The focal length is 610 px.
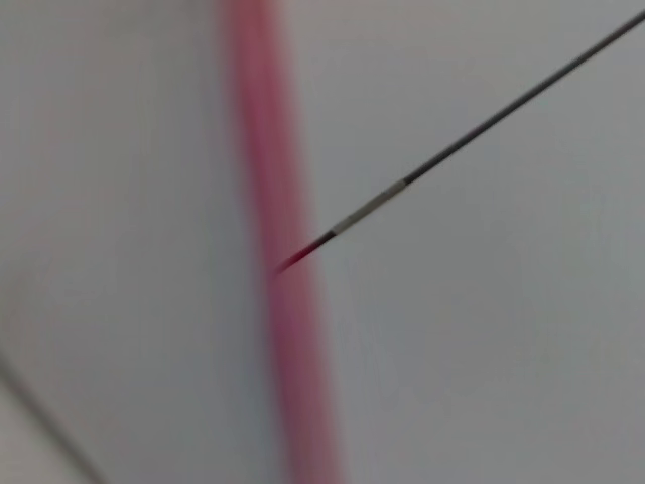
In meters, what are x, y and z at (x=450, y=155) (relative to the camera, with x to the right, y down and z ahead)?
(0.060, -0.043, 0.299)

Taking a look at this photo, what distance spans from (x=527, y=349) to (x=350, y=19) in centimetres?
18.7

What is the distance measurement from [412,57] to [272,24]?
7.5 centimetres

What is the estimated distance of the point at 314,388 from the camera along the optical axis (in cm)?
31.3

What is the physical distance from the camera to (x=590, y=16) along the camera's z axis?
28.0 centimetres

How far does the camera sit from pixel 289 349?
31.6 centimetres

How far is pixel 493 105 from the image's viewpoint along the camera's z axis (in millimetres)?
296

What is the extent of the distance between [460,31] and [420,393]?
0.179 meters

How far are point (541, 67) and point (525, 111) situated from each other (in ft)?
0.071

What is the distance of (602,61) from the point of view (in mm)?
279

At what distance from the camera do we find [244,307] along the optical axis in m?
0.321

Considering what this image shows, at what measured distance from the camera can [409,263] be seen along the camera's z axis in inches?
11.91

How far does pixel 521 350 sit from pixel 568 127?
0.346 ft

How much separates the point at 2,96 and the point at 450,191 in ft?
0.849

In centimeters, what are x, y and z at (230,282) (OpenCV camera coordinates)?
(-5.2, 2.1, 32.3)

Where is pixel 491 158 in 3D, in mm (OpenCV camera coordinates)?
(77, -40, 292)

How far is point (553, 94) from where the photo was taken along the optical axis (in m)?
0.285

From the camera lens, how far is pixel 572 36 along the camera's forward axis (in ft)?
0.927
